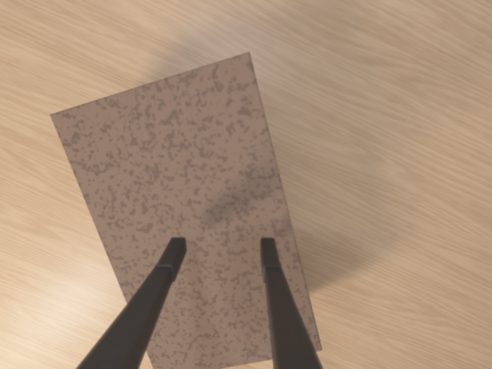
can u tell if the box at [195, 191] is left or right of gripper Left.
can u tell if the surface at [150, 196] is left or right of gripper Left.
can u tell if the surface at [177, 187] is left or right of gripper Left.
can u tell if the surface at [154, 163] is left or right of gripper Left.
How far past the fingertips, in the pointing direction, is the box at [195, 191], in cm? 1.3 centimeters.
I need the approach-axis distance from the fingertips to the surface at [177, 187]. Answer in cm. 1.3 centimeters.
